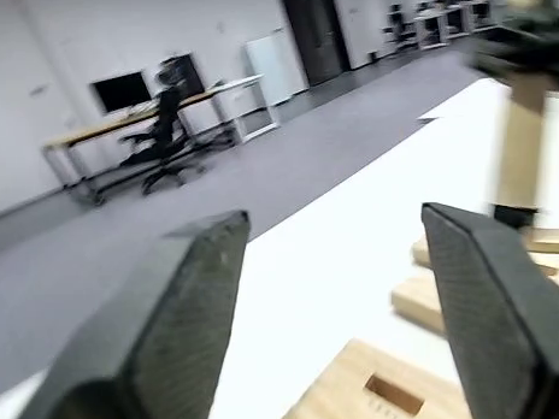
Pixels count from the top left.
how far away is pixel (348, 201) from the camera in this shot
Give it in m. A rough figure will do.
0.55 metres.
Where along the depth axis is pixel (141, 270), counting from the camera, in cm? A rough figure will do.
7 centimetres.
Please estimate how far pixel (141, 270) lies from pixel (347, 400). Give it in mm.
206 millimetres.
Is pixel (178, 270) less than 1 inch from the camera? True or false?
False.
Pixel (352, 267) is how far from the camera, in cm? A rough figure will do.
41 centimetres.
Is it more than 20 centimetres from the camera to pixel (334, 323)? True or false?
True.
